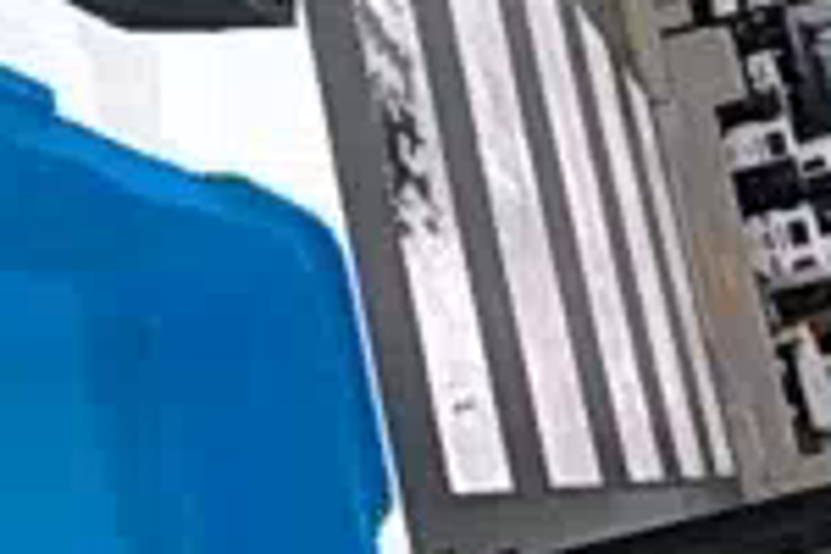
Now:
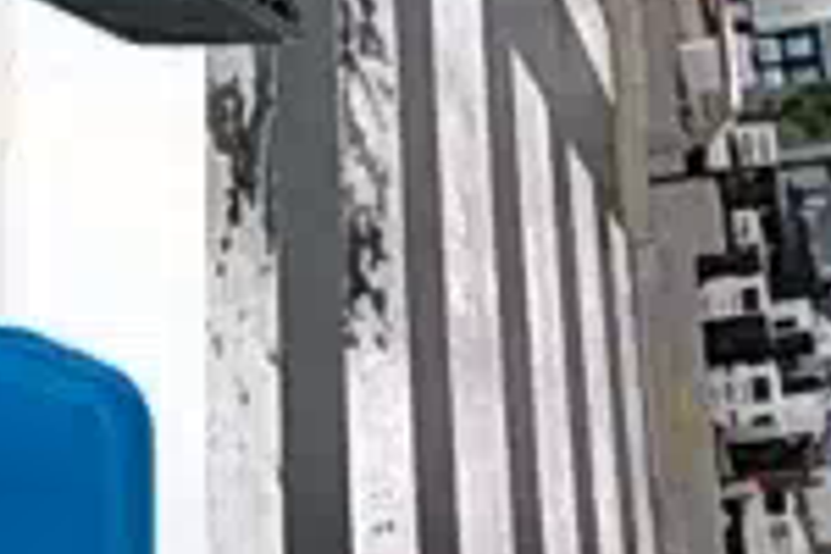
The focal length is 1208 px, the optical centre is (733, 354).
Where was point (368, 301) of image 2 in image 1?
[413, 188]
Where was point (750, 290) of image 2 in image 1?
[775, 135]
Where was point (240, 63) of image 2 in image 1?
out of view
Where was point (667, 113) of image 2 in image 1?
out of view
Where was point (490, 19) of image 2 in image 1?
out of view
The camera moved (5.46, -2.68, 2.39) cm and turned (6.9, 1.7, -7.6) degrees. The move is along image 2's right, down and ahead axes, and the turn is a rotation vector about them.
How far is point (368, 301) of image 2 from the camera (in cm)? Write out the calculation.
In image 1: (413, 188)
Lens distortion: small
Corrected for the turn = (413, 188) rotated by (-6.9, -1.7, 7.6) degrees = (393, 290)
Parallax in x = 393 - 368 = 25 px
Pixels from centre = 393 - 733 = -340 px
Depth = (focal length * move right - pixels from centre * move ahead) / parallax = (1208 * 5.46 - (-340) * 2.39) / 25 = (6595.68 - (-812.6)) / 25 = 7408.28 / 25 = 296.3 cm
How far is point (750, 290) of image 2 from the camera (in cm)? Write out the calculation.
In image 1: (775, 135)
Lens distortion: small
Corrected for the turn = (775, 135) rotated by (-6.9, -1.7, 7.6) degrees = (757, 287)
Parallax in x = 757 - 750 = 7 px, too small to triangulate
Depth by eye ≈ 957.8 cm
